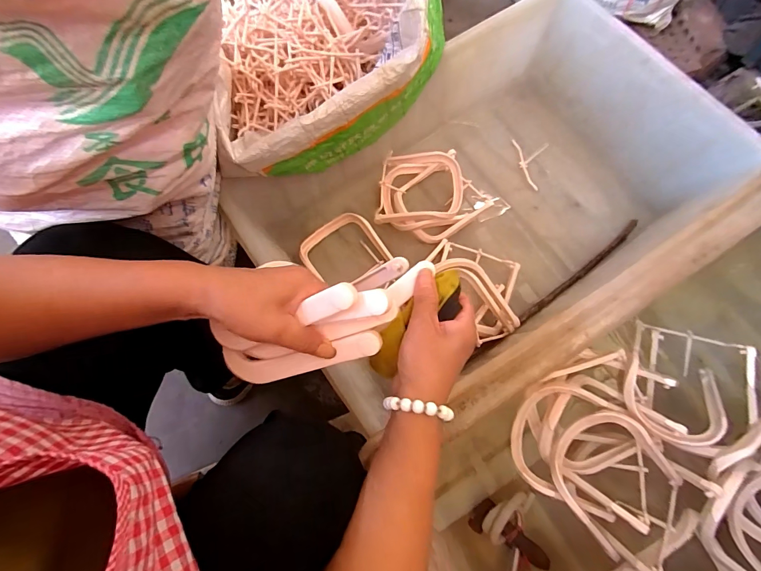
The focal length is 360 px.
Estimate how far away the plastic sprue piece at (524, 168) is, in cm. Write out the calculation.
Opposite edges: (512, 138), (537, 191)
Actual size: about 13.9 cm
Size in pixels = sqrt((537 - 512)^2 + (191 - 138)^2) = 59 px
Distance = focal length * actual size / size in pixels = 360 * 13.9 / 59 = 84.8 cm
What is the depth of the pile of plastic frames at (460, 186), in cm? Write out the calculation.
Opposite edges: (377, 207), (510, 207)
Actual size: about 31.0 cm
Size in pixels = 510 - 377 = 133 px
Distance = focal length * actual size / size in pixels = 360 * 31.0 / 133 = 83.9 cm
